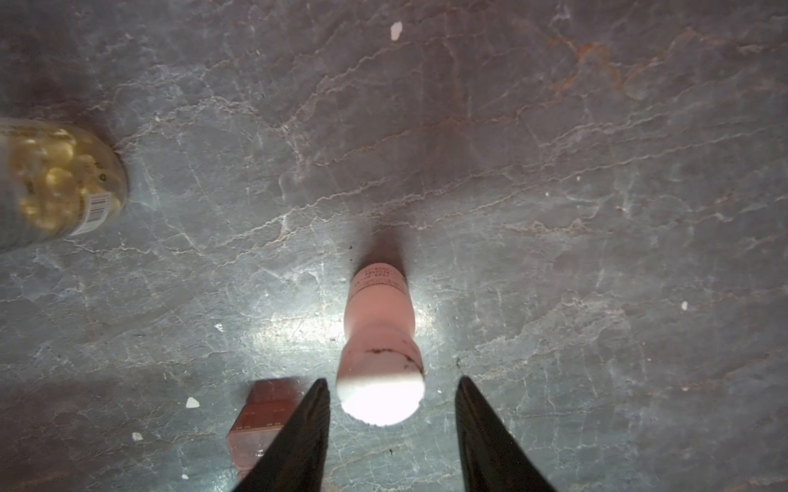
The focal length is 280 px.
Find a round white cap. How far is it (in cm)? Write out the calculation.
Pixel: (379, 386)
Opposite edges: (346, 412), (417, 365)
Apparent size = √((417 − 346)² + (412 − 365)²) = 85 px
Actual size ≈ 3.0 cm
Depth = focal length × actual size / apparent size = 280 × 3.0 / 85 = 9.9 cm
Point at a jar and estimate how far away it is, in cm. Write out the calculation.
Pixel: (61, 173)
Opposite edges: (63, 124), (63, 236)
Apparent size = 236 − 124 = 112 px
Actual size ≈ 4.8 cm
Depth = focal length × actual size / apparent size = 280 × 4.8 / 112 = 12.0 cm
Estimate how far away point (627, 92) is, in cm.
14.3
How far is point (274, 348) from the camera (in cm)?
17.4
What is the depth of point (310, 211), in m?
0.153
